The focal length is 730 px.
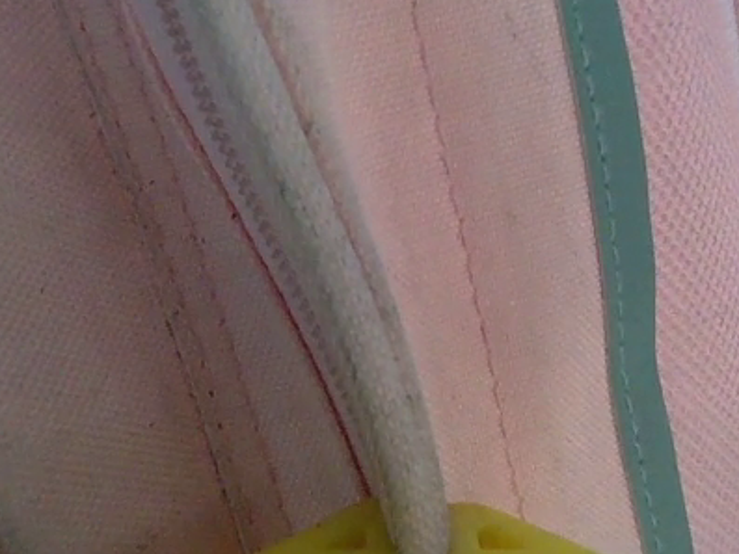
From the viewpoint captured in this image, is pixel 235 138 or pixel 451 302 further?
pixel 451 302

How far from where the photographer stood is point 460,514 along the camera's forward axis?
8.6 cm

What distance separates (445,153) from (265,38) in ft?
0.12

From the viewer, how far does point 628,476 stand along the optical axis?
0.12 meters

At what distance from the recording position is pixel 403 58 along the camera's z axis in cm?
9.0

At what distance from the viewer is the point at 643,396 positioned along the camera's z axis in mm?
114

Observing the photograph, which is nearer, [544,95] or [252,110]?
[252,110]

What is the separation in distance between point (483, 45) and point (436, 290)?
3.3cm

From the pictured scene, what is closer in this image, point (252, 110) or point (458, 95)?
point (252, 110)

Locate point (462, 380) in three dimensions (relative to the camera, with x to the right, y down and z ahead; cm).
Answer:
(1.3, 1.4, 10.1)

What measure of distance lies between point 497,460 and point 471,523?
0.078 ft

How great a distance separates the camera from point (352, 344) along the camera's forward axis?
69 mm

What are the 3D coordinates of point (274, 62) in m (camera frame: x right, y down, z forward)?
(-0.008, -0.019, 0.066)

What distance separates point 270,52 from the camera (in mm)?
66

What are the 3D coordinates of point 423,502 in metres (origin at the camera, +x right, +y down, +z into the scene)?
(0.005, 0.022, 0.072)

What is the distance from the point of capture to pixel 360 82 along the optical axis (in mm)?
85

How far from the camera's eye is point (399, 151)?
91mm

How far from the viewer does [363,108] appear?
0.280 ft

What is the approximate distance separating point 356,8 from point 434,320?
40 mm
